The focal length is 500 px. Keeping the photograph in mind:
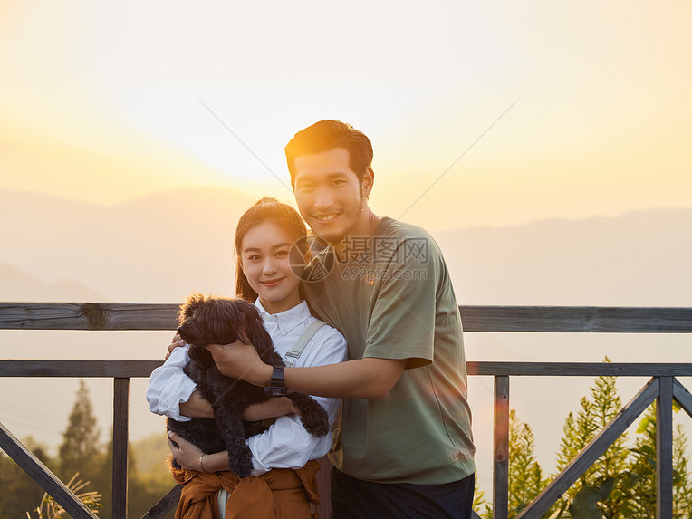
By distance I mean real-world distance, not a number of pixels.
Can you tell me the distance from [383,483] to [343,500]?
0.92 ft

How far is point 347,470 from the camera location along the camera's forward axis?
180cm

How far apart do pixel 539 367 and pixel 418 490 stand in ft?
3.21

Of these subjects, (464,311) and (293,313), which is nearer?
(293,313)

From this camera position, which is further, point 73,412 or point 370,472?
point 73,412

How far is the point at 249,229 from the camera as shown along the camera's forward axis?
1.89m

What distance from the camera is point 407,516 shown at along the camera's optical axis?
5.59ft

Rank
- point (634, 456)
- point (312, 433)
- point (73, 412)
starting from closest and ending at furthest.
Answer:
point (312, 433)
point (634, 456)
point (73, 412)

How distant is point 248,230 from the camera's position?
1.89 meters

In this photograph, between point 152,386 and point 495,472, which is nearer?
point 152,386

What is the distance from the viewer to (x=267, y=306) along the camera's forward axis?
1954mm

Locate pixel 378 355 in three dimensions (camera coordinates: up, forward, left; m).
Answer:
(-0.30, 1.55, -0.10)

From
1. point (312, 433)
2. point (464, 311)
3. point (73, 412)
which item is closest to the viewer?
point (312, 433)

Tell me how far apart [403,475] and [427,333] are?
1.65ft

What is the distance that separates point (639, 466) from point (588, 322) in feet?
4.77

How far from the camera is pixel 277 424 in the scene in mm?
1718

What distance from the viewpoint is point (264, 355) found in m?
1.79

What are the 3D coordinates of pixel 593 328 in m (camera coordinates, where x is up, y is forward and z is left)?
(-0.33, 2.35, -1.18)

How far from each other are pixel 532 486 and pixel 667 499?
3.54 feet

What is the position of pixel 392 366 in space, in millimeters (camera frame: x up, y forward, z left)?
(-334, 1561, -146)

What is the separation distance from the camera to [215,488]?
1729mm

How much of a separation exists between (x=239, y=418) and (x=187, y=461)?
246 mm

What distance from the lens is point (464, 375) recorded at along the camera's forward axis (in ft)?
6.07
